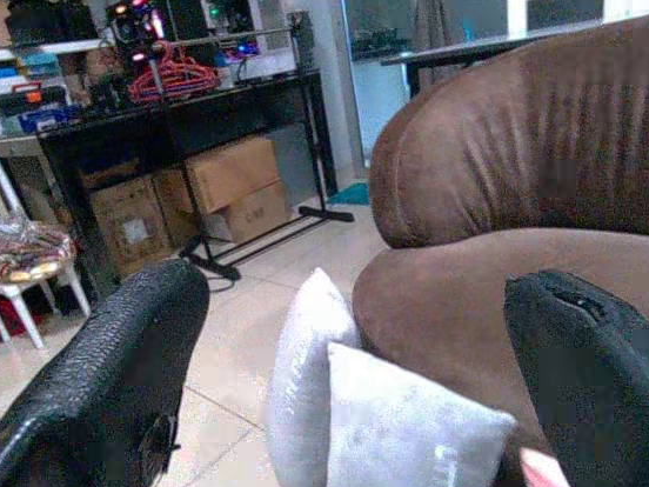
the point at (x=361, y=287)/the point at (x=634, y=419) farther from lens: the point at (x=361, y=287)
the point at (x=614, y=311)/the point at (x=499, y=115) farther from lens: the point at (x=499, y=115)
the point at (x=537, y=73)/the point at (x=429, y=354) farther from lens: the point at (x=537, y=73)
